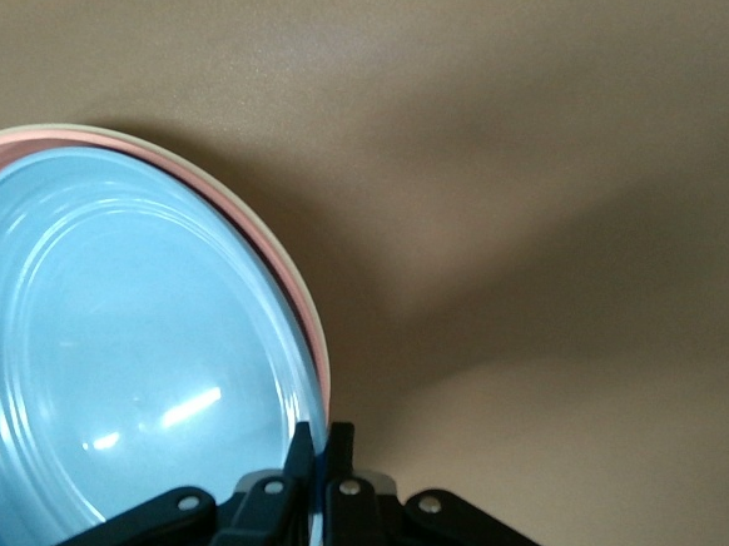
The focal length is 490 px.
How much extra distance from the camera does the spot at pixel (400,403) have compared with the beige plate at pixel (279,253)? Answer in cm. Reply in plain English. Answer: About 6.1 cm.
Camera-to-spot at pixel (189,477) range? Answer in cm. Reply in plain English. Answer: Its depth is about 17.5 cm.
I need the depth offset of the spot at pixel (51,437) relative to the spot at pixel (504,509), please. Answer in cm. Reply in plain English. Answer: Estimated -5.2 cm.
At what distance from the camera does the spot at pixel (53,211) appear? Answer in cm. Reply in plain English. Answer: Roughly 15.9 cm from the viewpoint.
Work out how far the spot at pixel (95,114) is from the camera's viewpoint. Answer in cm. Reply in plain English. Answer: The spot at pixel (95,114) sits about 19.4 cm away.
